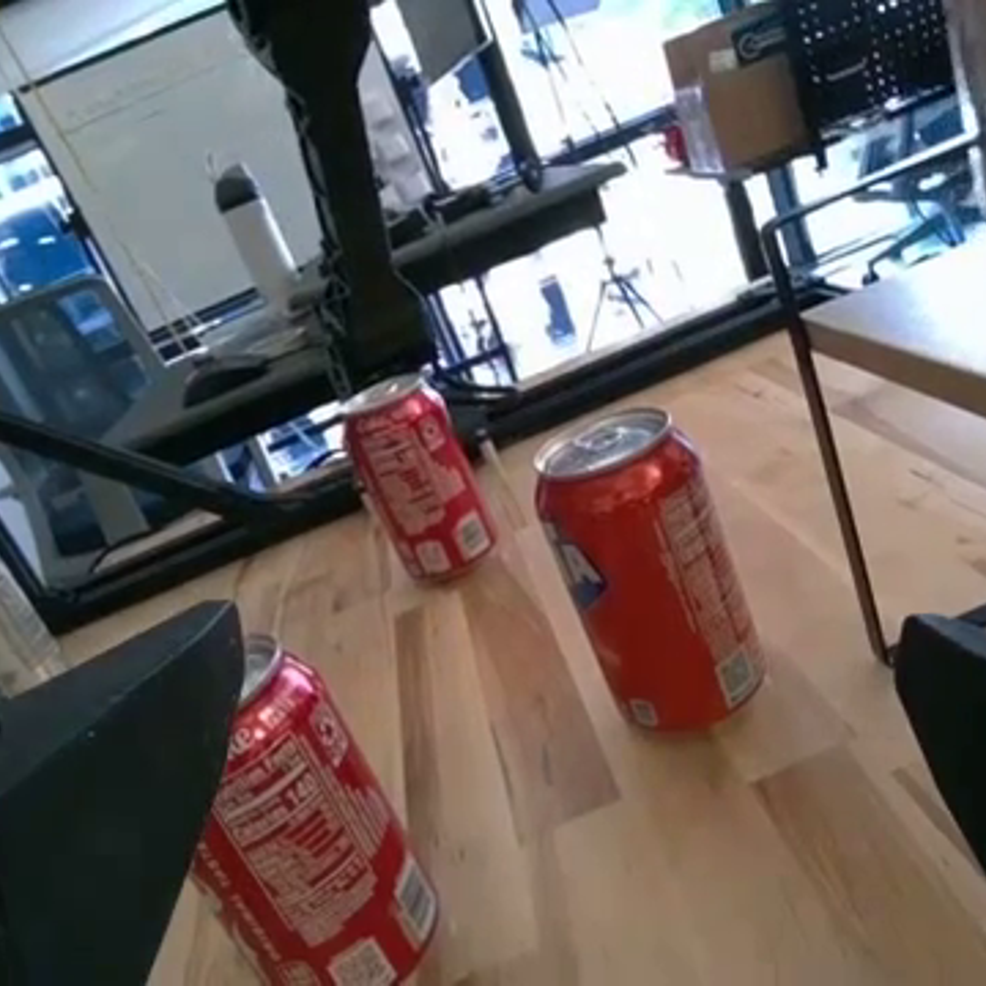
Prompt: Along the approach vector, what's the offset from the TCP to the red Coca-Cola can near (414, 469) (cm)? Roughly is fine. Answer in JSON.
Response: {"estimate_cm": 42}

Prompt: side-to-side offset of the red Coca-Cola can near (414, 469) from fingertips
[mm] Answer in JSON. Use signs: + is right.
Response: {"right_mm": -69}

